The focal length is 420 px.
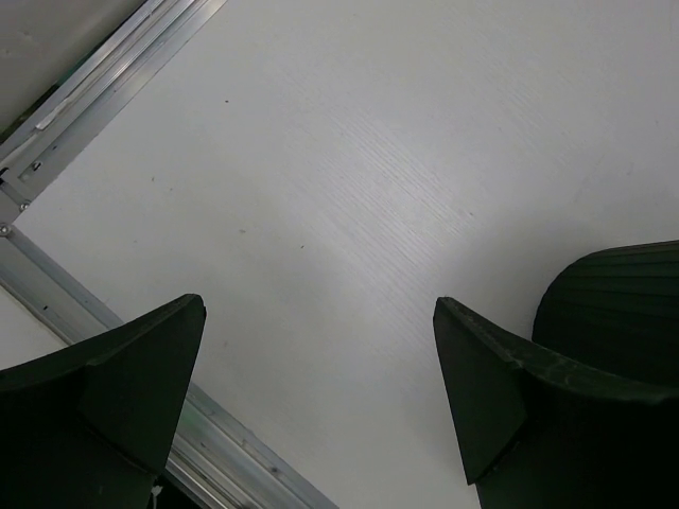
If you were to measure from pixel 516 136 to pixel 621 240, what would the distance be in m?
0.150

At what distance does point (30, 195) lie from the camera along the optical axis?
0.377 meters

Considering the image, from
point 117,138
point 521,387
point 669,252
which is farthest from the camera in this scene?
point 117,138

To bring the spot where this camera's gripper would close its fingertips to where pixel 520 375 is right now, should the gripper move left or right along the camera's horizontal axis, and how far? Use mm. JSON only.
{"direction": "right", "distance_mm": 43}

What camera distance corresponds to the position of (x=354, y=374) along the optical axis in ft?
1.292

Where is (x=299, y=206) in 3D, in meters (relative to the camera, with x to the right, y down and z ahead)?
(-0.030, -0.049, 0.388)

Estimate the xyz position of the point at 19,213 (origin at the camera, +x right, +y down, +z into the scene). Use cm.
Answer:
(-28.5, -4.1, 37.6)

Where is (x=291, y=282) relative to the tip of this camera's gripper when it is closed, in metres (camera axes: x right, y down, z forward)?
(-0.032, 0.006, 0.239)

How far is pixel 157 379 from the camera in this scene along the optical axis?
0.369ft

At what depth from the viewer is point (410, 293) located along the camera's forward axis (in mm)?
397

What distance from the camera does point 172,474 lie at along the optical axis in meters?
0.385

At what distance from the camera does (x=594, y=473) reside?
6.2 centimetres

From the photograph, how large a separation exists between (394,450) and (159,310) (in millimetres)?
339

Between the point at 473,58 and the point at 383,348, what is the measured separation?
0.958 ft

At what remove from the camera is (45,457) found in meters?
0.069

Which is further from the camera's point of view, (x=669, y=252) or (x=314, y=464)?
(x=314, y=464)

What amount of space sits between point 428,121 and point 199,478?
0.400m

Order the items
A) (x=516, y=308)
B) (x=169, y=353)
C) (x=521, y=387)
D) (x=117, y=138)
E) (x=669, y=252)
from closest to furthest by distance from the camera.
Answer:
(x=521, y=387), (x=169, y=353), (x=669, y=252), (x=117, y=138), (x=516, y=308)

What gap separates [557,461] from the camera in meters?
0.069

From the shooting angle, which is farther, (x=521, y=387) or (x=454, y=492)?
(x=454, y=492)

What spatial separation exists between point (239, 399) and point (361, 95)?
306 millimetres

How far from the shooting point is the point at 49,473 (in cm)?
7.1

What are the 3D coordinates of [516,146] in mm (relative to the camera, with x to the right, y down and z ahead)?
(180, -109, 404)

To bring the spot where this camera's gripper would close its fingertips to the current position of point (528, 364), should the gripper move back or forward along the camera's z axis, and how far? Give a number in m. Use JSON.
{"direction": "back", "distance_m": 0.064}

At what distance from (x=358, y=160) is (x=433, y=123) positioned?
8.2 centimetres

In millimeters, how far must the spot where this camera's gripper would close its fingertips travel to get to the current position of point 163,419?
60
